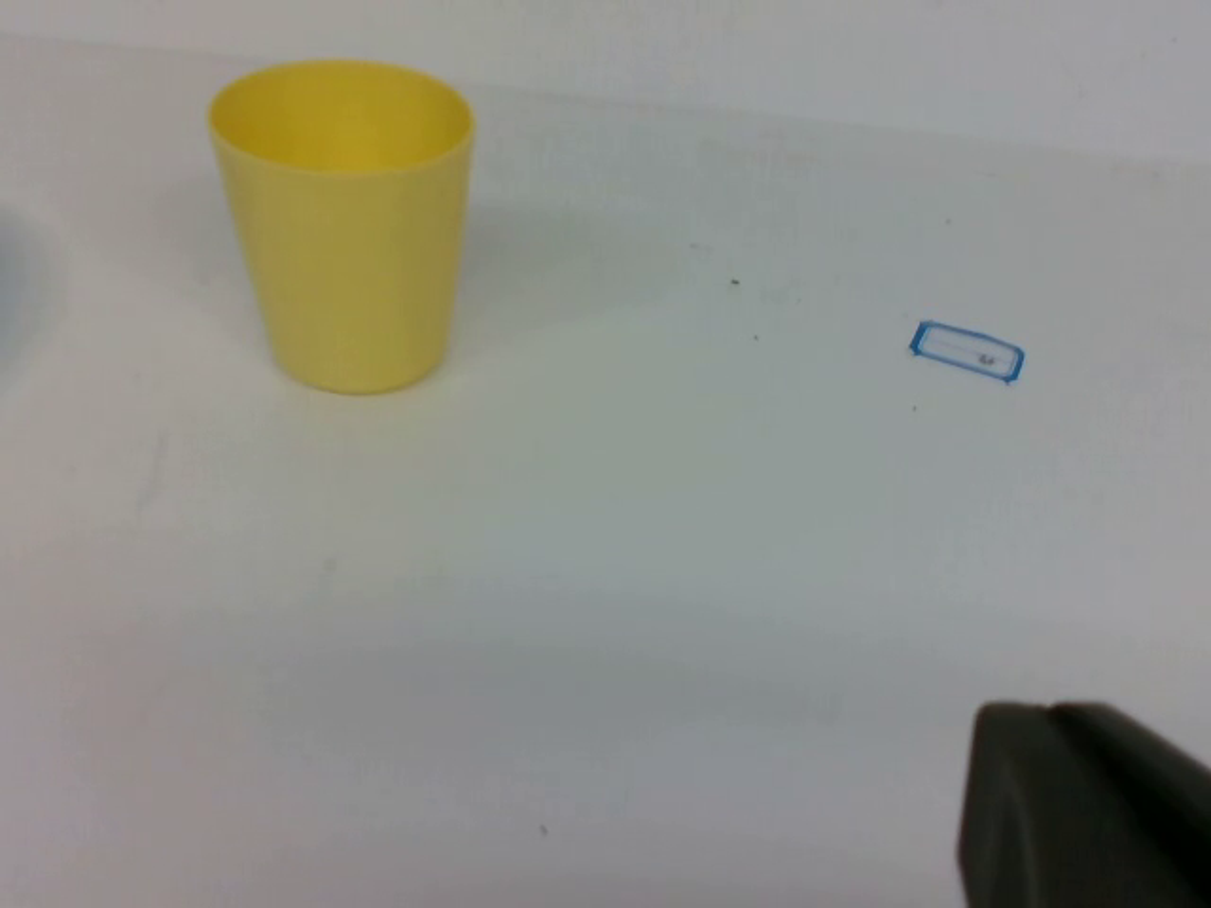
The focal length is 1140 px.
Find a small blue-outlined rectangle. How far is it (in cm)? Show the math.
Position in the image: (973, 350)
Edge pixels: (915, 334), (1022, 366)
Size in the image = √((1022 - 915)² + (366 - 334)²) = 112 px
True size ≈ 3.9 cm
Depth = focal length · true size / size in the image = 1140 · 3.9 / 112 = 39.7 cm
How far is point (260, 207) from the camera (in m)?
0.326
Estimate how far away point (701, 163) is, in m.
0.510
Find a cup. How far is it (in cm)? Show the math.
Position in the image: (343, 152)
Edge pixels: (340, 61), (340, 390)
Size in the image = 390 - 61 = 329 px
True size ≈ 10.7 cm
Depth = focal length · true size / size in the image = 1140 · 10.7 / 329 = 37.1 cm
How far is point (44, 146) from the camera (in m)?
0.474
